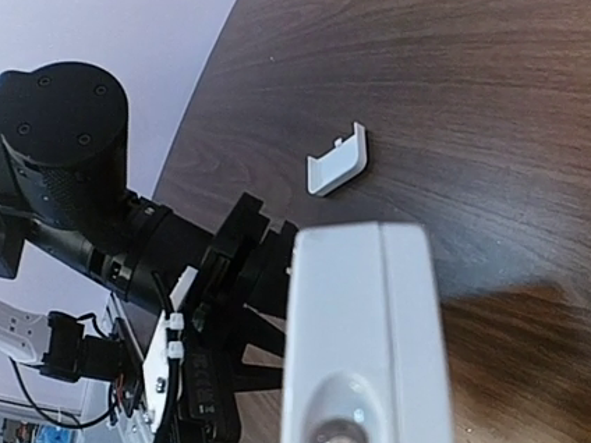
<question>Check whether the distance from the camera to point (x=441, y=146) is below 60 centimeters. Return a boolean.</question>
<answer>True</answer>
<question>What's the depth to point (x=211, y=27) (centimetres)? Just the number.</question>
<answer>80.8</answer>
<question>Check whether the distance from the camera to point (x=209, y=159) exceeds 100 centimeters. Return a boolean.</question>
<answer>False</answer>
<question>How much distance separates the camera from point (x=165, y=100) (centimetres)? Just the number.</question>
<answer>79.6</answer>
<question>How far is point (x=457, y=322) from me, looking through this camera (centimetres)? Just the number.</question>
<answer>22.5</answer>
